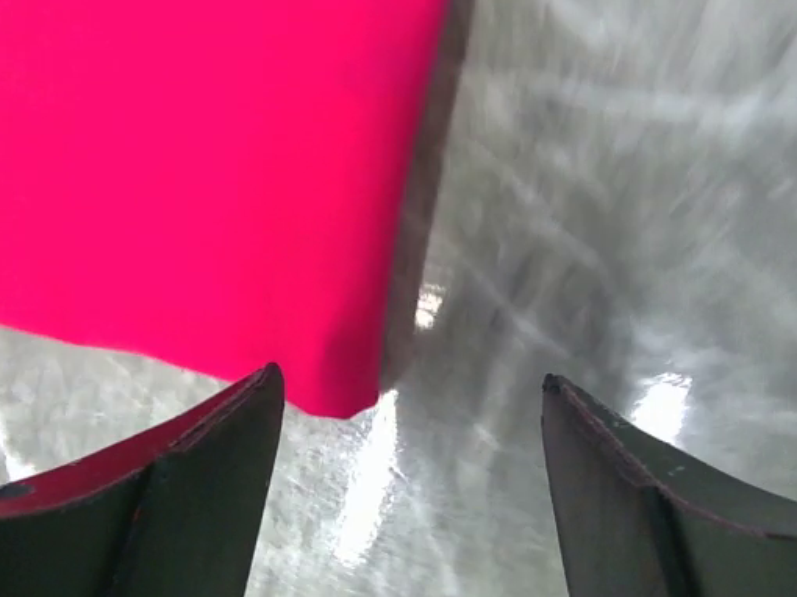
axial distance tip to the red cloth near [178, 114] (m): 0.101
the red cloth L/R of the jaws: left
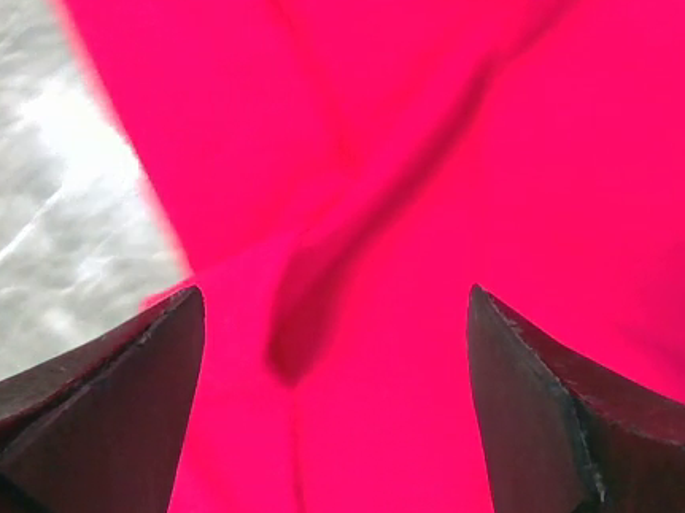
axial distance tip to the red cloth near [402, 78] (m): 0.133
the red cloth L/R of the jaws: right
